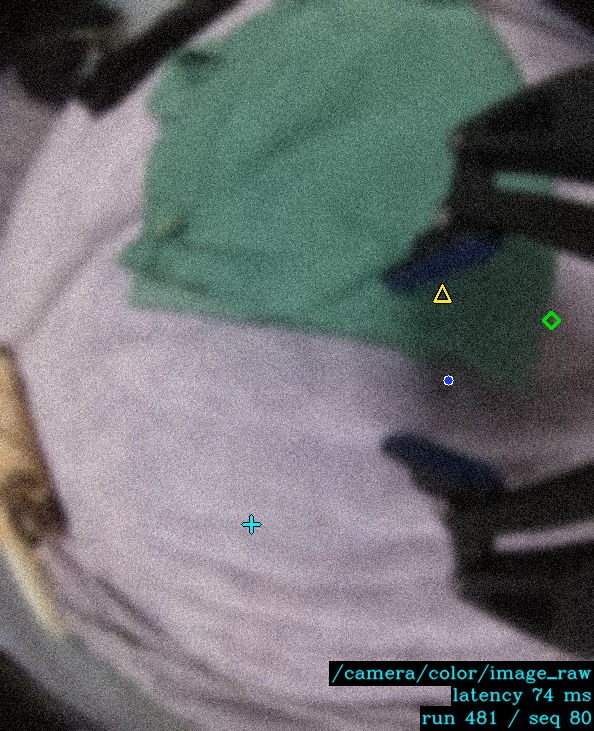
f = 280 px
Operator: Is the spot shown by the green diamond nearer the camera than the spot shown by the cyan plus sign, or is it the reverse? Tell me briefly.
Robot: I'd say the spot shown by the green diamond.
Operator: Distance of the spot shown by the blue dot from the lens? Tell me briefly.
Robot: I'd estimate 5 inches.
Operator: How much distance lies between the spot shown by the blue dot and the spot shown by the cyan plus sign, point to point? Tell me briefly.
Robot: approx 7 inches
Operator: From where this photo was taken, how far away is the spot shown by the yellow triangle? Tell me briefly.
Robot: It's roughly 5 inches from the lens.
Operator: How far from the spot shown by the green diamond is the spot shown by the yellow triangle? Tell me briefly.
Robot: 3 inches
